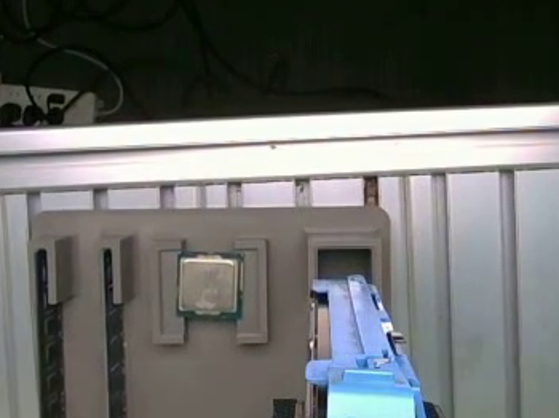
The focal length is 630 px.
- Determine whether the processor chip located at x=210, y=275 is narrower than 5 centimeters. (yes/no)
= yes
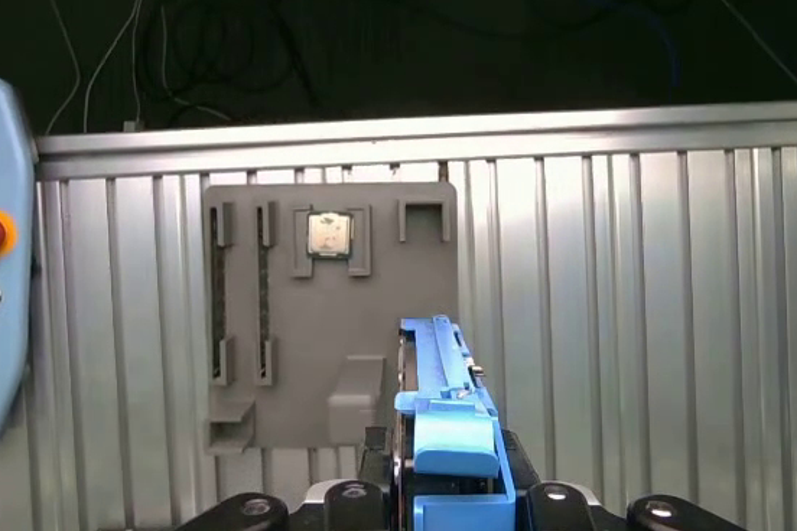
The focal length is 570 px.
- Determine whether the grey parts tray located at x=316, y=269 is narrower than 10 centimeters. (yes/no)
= no
